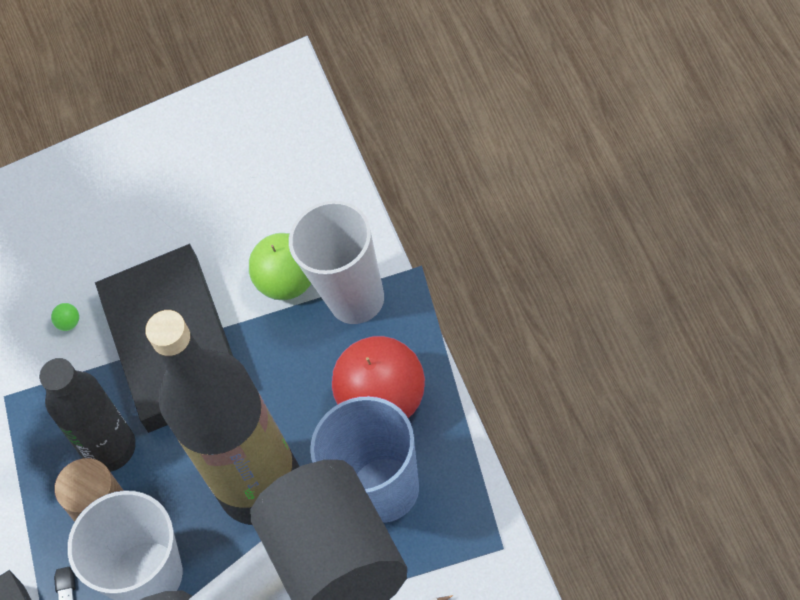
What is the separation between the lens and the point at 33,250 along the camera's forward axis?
7.167 ft

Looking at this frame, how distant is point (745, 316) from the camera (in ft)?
9.421

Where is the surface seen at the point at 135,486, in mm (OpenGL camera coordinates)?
(-232, -164, -2047)

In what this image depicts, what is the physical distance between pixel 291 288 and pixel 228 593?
0.509 m

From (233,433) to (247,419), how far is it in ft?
0.053

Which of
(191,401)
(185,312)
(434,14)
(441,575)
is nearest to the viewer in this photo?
(191,401)

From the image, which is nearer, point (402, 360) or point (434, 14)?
point (402, 360)

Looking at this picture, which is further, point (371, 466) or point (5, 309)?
point (5, 309)

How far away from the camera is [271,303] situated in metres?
2.109

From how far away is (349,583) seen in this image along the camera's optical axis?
1.511 m

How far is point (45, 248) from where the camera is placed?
2.183 metres

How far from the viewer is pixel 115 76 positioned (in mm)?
3223

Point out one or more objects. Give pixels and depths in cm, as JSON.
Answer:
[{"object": "bottle", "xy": [86, 414], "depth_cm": 196.7}]

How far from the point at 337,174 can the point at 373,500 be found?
0.372 m

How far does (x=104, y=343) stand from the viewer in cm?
212.3

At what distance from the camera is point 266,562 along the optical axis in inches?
61.48

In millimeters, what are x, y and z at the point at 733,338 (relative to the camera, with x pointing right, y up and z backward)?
(409, -47, -2861)

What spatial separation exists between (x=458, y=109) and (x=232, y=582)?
5.135 feet
